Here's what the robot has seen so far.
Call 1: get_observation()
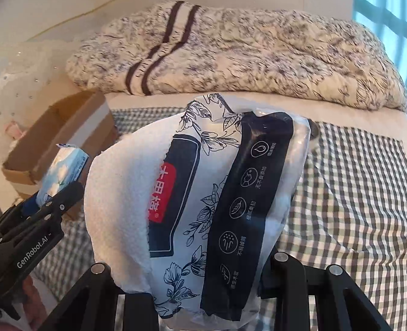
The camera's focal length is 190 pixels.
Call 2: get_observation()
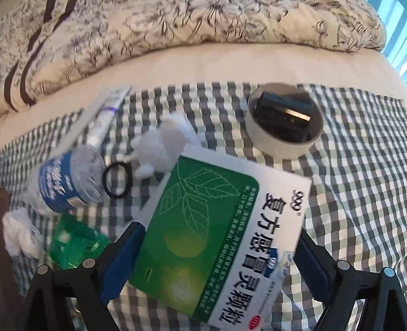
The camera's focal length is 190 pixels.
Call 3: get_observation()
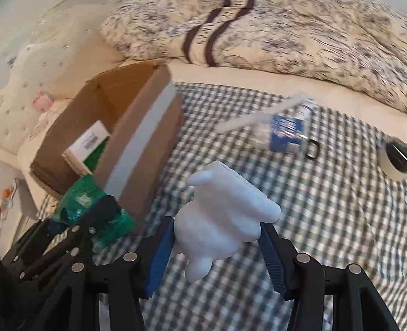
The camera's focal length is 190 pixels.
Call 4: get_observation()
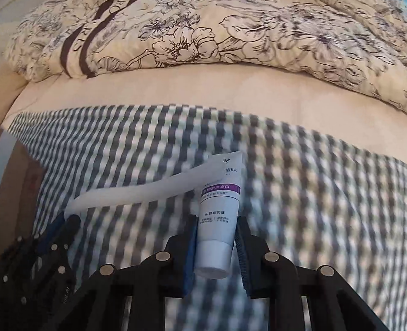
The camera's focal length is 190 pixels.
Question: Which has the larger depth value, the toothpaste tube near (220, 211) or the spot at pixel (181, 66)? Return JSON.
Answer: {"estimate": "spot at pixel (181, 66)"}

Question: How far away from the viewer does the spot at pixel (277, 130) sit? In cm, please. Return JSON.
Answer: {"estimate_cm": 19.0}

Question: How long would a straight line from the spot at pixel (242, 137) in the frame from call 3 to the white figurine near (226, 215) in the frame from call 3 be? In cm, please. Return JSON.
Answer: {"estimate_cm": 26.5}

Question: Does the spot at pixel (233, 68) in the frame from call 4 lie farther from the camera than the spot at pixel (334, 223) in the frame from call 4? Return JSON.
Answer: {"estimate": true}

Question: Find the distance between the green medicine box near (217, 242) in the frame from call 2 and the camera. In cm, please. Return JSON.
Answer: {"estimate_cm": 8.0}

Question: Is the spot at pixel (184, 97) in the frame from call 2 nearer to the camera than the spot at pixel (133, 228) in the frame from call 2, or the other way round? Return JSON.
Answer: {"estimate": "spot at pixel (133, 228) in the frame from call 2"}

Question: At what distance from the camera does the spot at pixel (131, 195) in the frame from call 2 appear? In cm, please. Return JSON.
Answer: {"estimate_cm": 17.8}

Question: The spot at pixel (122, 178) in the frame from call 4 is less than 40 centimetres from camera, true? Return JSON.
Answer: {"estimate": true}

